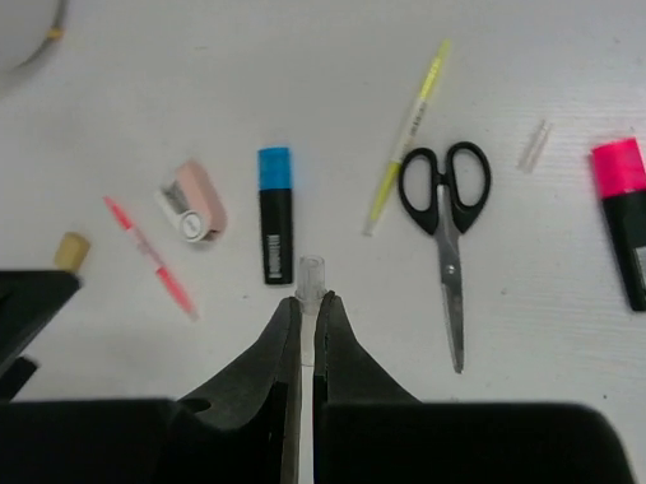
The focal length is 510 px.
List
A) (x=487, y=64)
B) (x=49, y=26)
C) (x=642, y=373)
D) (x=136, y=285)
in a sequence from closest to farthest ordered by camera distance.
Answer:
(x=642, y=373)
(x=487, y=64)
(x=136, y=285)
(x=49, y=26)

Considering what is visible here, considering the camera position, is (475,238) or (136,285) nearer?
(475,238)

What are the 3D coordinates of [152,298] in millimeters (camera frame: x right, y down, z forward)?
(-148, 49, 438)

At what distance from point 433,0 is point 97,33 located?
31.6cm

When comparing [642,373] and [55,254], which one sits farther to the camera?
[55,254]

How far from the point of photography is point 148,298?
44.0 cm

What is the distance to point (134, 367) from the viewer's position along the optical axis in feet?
1.448

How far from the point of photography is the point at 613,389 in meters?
0.309

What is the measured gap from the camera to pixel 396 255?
1.191ft

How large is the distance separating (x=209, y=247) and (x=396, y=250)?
6.21 inches

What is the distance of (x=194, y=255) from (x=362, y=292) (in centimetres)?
15.0

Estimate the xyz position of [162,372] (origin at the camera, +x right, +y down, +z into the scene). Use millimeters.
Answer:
(-137, 112, 431)

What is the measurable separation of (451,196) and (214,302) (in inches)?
8.16

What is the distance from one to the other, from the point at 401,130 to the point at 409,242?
3.23 inches

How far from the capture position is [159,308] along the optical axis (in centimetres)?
43.5

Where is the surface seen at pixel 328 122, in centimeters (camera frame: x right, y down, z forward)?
(0.4, -9.2, 38.7)

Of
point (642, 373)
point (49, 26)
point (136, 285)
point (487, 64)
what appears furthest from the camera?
point (49, 26)

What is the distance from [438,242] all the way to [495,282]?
4.6cm

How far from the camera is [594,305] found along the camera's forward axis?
12.42 inches

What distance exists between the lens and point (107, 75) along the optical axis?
468 millimetres

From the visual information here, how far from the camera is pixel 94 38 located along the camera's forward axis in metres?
0.476

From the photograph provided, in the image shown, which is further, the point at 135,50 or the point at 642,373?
the point at 135,50

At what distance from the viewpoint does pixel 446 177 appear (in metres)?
0.346
